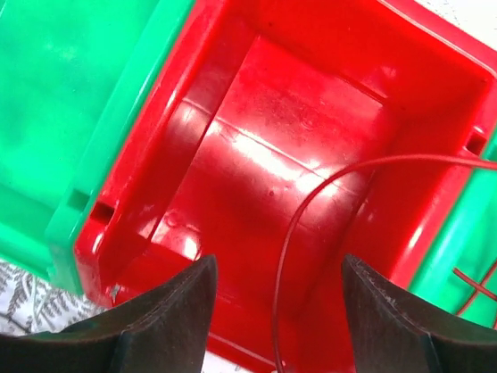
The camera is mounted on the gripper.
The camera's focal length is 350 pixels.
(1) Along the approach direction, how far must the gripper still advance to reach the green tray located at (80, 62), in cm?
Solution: 10.4
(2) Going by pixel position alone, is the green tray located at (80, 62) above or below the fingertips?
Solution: above
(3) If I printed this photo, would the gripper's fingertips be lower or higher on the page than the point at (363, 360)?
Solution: higher
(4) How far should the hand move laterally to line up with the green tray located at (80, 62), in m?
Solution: 0.108 left
